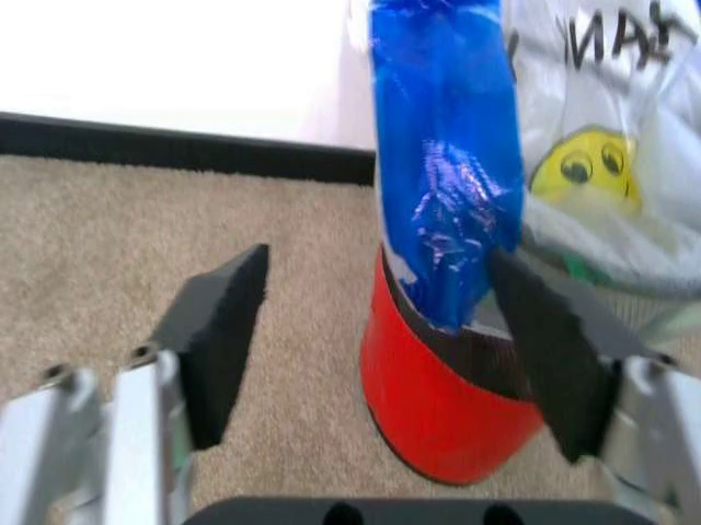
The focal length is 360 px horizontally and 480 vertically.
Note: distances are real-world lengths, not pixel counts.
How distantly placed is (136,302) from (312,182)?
259 mm

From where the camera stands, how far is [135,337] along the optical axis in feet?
1.302

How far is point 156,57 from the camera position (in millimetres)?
424

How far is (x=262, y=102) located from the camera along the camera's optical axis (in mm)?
468

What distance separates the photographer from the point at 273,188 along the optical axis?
0.512 meters

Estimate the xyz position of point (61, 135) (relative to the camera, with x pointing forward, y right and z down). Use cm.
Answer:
(46.1, -37.9, -12.7)

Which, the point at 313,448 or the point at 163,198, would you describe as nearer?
the point at 313,448

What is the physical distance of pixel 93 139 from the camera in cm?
46.7

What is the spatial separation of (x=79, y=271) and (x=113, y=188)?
98 millimetres

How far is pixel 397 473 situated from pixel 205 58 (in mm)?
421

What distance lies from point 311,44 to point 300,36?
0.015 m

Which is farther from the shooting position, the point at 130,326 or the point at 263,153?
the point at 263,153

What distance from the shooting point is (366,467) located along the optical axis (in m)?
0.362

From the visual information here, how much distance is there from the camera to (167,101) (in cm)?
45.3

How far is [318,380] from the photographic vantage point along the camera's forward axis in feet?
1.321

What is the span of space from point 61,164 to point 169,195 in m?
0.148

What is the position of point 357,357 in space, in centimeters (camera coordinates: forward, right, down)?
(42.0, 0.9, 8.3)

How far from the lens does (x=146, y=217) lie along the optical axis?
1.538ft

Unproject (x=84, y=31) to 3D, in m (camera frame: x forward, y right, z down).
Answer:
(0.402, -0.304, -0.200)

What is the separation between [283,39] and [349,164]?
15.4 centimetres
